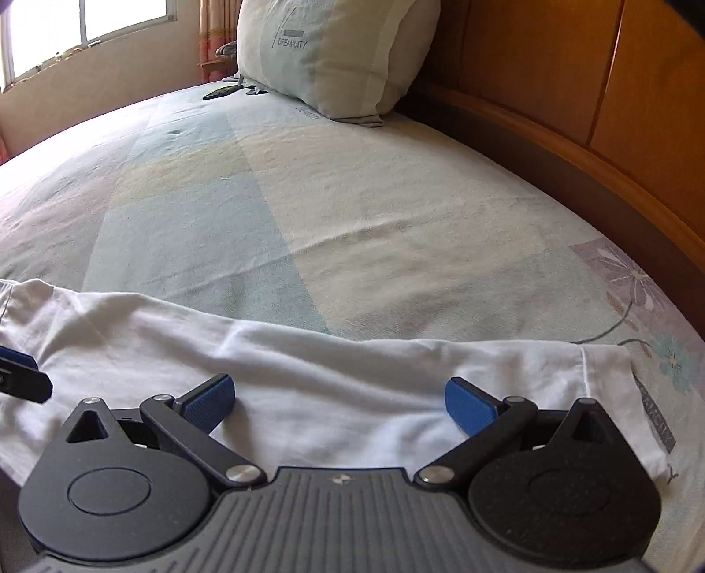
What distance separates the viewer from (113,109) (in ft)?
5.084

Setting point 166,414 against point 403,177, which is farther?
point 403,177

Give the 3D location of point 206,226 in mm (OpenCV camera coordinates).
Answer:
(-113, -64, 260)

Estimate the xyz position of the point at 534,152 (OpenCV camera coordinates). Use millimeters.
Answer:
(249, -190, 334)

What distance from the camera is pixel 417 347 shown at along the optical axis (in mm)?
162

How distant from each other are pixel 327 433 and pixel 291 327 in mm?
67

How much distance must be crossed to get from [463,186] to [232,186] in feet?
0.789

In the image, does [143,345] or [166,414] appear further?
[143,345]

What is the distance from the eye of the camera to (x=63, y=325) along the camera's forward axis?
17.4 cm

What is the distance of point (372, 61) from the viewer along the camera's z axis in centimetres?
39.5

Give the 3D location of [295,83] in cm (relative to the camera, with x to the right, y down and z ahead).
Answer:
(-8.0, -40.2, 50.5)

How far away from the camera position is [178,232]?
253 millimetres

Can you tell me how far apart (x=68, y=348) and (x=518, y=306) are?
302 millimetres

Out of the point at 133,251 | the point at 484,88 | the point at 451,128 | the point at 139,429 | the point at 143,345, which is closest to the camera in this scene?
the point at 139,429

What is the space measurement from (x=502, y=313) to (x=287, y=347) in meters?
0.133

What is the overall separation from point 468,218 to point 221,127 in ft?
1.411

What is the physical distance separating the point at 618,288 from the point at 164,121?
81.7cm

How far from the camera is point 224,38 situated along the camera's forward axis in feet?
4.907

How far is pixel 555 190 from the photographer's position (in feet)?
1.080

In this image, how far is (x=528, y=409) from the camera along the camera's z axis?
77 mm

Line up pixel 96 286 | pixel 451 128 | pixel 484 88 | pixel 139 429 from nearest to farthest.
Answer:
pixel 139 429, pixel 96 286, pixel 484 88, pixel 451 128

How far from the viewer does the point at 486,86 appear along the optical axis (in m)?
0.379
